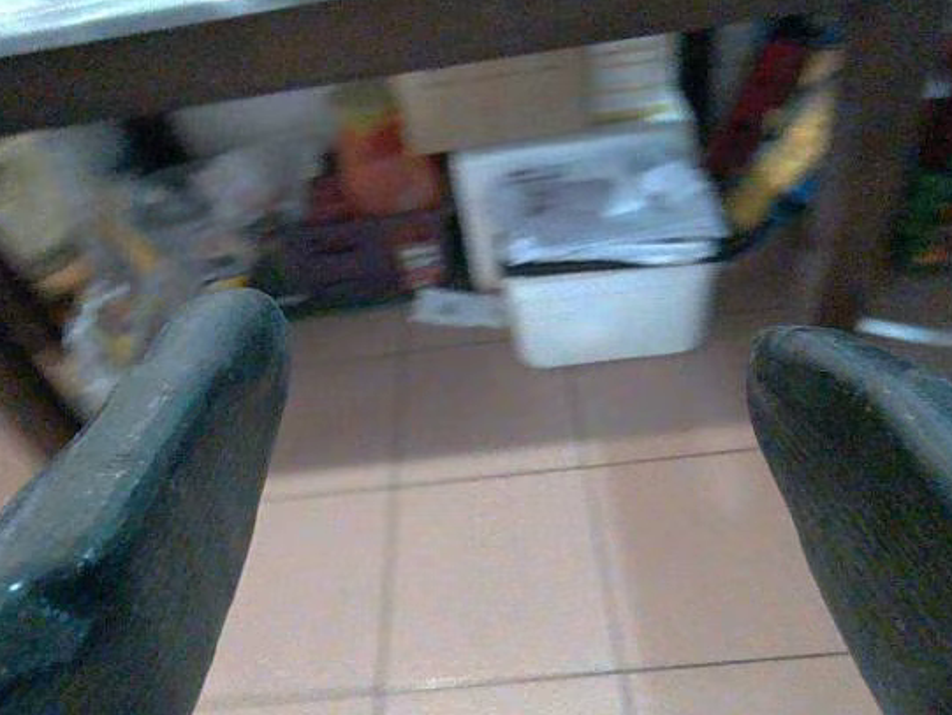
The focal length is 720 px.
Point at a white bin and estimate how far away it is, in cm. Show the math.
Location: (630, 312)
Endpoints: (512, 323), (710, 309)
Apparent size = sqrt((710 - 512)**2 + (323 - 309)**2) = 198 px
True size ~ 29.8 cm
Depth = focal length * true size / apparent size = 720 * 29.8 / 198 = 108.4 cm
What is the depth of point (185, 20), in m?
0.554
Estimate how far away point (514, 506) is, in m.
0.976
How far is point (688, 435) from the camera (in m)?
1.022
